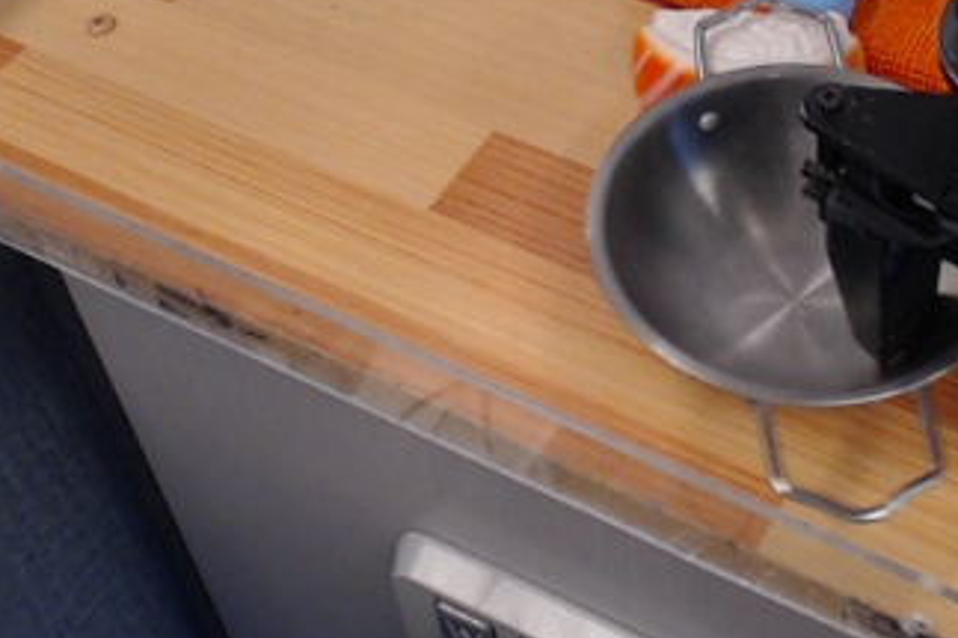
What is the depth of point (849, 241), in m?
0.38
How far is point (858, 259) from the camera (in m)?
0.39
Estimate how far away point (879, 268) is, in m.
0.38
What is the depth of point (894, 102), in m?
0.38
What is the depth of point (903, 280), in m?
0.40
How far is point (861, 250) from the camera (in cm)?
38.2
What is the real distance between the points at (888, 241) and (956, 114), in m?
0.05
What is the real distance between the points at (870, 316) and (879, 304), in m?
0.007
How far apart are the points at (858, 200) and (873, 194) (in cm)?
0.3
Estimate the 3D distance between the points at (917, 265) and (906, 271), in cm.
0.8
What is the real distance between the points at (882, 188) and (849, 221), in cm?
1.0
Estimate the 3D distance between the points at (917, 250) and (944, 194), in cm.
4.6
